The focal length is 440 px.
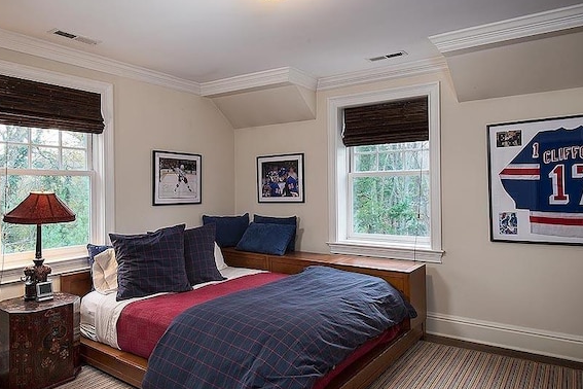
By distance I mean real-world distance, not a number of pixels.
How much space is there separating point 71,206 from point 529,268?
3807 millimetres

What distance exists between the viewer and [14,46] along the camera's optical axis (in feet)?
10.4

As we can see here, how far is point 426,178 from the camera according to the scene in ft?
13.5

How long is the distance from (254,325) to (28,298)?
1.70 m

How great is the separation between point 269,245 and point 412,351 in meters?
1.63

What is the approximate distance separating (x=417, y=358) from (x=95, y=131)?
3.27 metres

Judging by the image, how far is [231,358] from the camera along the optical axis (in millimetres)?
2326

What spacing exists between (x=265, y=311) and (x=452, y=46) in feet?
7.76

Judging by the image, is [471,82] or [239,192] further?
[239,192]

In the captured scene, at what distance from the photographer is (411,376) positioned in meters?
3.14

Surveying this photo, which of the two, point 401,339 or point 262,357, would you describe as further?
point 401,339

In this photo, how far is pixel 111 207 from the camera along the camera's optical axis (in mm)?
3841

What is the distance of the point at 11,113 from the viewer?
10.4 ft

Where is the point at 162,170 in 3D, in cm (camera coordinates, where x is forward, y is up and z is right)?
(432, 24, -129)

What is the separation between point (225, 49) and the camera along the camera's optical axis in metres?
3.54

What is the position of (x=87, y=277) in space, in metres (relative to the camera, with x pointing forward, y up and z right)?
(3.60, -0.69, -1.70)

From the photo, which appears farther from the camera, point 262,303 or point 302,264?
point 302,264

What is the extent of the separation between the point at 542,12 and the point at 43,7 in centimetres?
320

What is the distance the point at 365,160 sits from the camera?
452 cm

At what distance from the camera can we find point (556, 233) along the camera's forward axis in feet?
11.3

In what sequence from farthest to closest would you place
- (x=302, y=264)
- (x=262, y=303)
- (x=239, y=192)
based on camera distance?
(x=239, y=192) → (x=302, y=264) → (x=262, y=303)

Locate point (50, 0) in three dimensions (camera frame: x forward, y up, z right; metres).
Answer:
(2.58, 1.17, -1.45)

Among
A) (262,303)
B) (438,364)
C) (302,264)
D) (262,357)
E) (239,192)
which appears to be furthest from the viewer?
(239,192)
